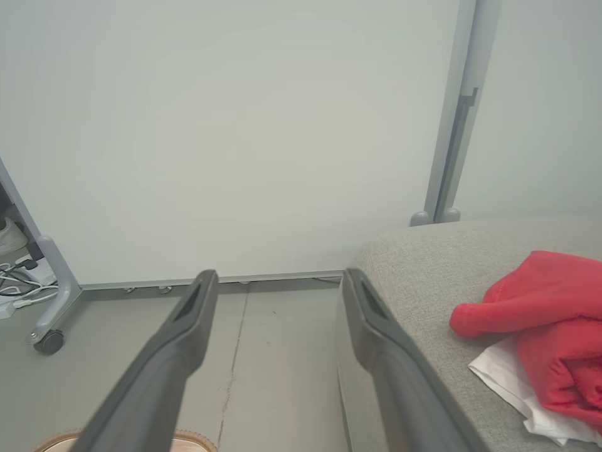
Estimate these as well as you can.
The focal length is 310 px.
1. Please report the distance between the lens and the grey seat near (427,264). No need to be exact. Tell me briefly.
About 40 cm from the camera.
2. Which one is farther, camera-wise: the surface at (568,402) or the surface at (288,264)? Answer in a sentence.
The surface at (288,264) is farther.
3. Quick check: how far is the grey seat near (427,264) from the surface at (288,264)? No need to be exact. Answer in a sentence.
It comes to 49 cm.
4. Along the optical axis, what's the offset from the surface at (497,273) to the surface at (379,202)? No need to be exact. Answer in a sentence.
The gap is 40 cm.
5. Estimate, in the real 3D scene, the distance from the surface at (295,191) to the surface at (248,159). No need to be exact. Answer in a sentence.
The distance is about 13 cm.
